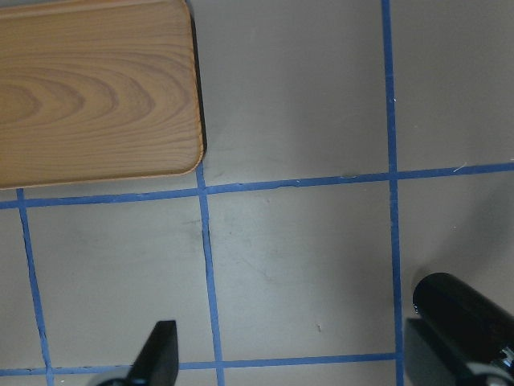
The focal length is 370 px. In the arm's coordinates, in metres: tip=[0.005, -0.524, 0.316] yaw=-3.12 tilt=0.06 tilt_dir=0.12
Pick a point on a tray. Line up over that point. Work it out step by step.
Tray: at (89, 89)
Spot straight below the gripper: (283, 211)
Error right in the image ≈ -0.243 m
Error up in the image ≈ 0.156 m
Image right, in the arm's axes = (cos(yaw), sin(yaw)) = (cos(-3.12), sin(-3.12)) = (-1.000, -0.022)
Image up, in the arm's axes = (-sin(yaw), cos(yaw)) = (0.022, -1.000)
Move = error right × image right + error up × image up = -0.243 × (-1.000, -0.022) + 0.156 × (0.022, -1.000) = (0.246, -0.151) m
New position = tip + move = (0.005, -0.524) + (0.246, -0.151) = (0.251, -0.675) m
Length of the move = √(0.246² + (-0.151)²) = 0.289 m
Lined up already (within 0.02 m)? 0.289 ≥ 0.02, so no
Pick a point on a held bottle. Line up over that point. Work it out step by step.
Held bottle: at (474, 322)
Spot straight below the gripper: (283, 211)
Error right in the image ≈ 0.172 m
Error up in the image ≈ -0.081 m
Image right, in the arm's axes = (cos(yaw), sin(yaw)) = (cos(-3.12), sin(-3.12)) = (-1.000, -0.022)
Image up, in the arm's axes = (-sin(yaw), cos(yaw)) = (0.022, -1.000)
Move = error right × image right + error up × image up = 0.172 × (-1.000, -0.022) + (-0.081) × (0.022, -1.000) = (-0.174, 0.077) m
New position = tip + move = (0.005, -0.524) + (-0.174, 0.077) = (-0.169, -0.447) m
Length of the move = √((-0.174)² + 0.077²) = 0.190 m
Lined up already (within 0.02 m)? 0.190 ≥ 0.02, so no
